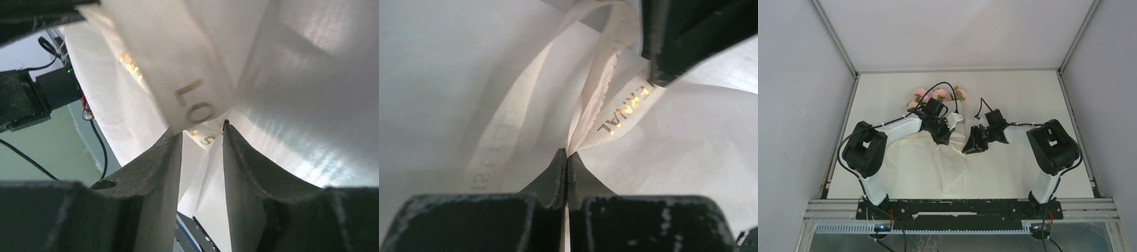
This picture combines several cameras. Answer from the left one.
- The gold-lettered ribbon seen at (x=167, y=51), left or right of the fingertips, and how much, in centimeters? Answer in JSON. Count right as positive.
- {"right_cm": -1.5}
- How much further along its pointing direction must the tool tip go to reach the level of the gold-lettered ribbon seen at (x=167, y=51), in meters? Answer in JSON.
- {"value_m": 0.016}
